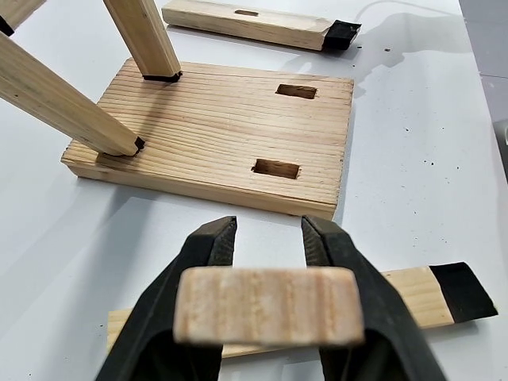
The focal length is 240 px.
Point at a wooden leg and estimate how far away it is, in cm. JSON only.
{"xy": [136, 19], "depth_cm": 19.9}
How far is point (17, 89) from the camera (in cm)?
12.8
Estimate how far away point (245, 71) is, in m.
0.242
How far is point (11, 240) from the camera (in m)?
0.203
